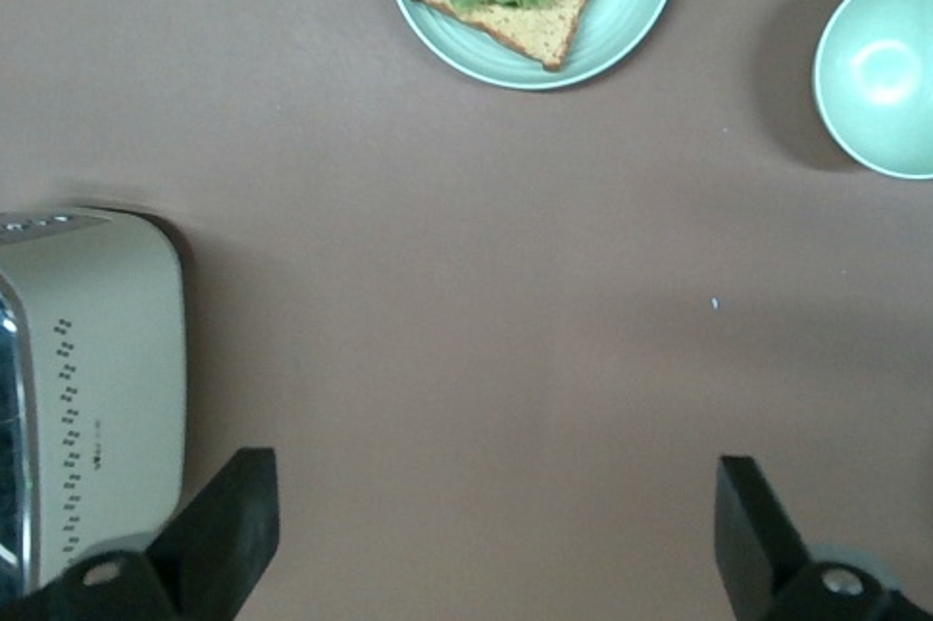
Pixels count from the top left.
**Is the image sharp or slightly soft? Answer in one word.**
Soft

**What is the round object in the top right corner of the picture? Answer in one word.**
Bowl

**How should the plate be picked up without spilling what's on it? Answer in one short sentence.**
Grip it by the rim and keep it level.

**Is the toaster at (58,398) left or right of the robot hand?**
Left.

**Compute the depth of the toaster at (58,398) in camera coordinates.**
41.5 cm.

